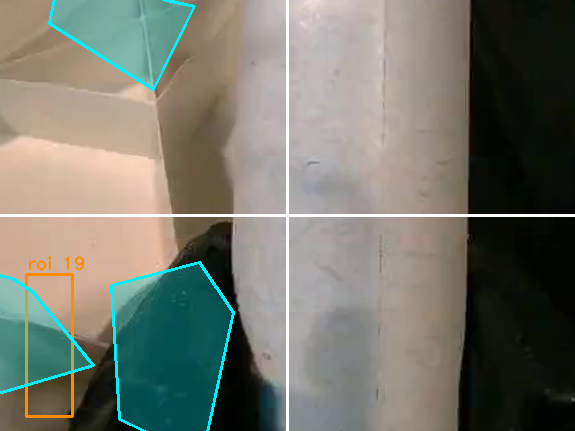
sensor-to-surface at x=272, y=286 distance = 2.9 in
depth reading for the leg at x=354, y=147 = 2.7 in
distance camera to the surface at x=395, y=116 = 2.8 in
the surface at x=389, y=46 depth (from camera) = 2.7 in
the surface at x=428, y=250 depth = 2.8 in
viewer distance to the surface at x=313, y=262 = 2.8 in
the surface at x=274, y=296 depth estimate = 2.9 in
